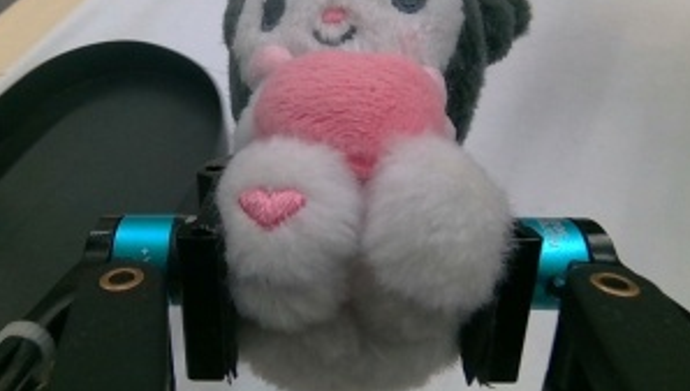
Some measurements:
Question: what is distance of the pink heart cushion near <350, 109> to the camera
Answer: 6.9 centimetres or so.

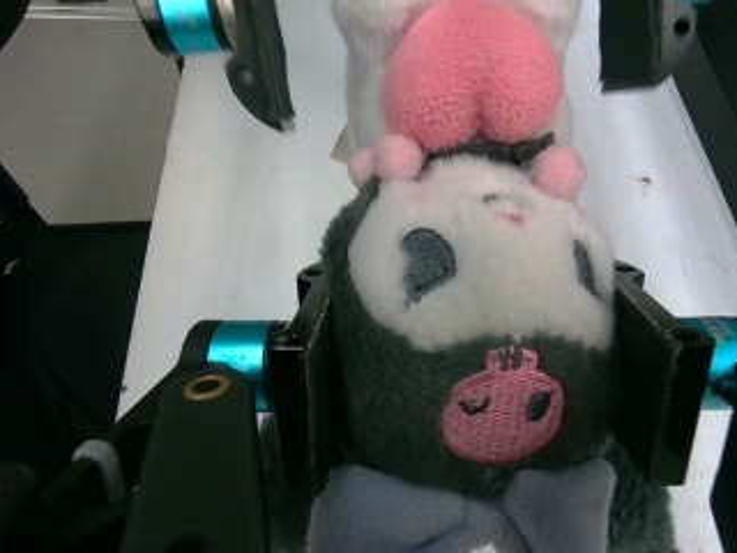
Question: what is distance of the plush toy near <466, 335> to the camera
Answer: 5.9 centimetres or so.

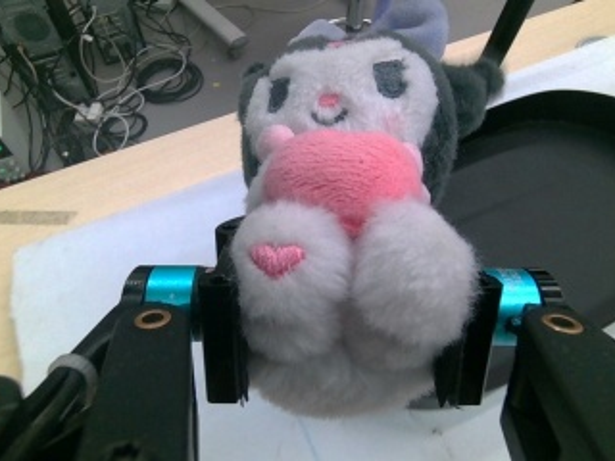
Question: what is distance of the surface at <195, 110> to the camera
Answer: 130.2 centimetres or so.

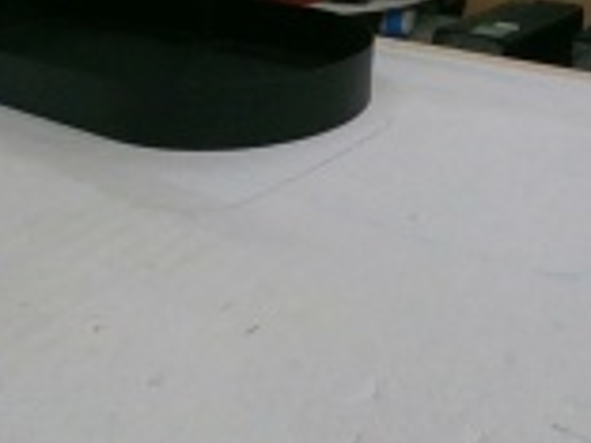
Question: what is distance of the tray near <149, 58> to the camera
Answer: 48.2 centimetres or so.

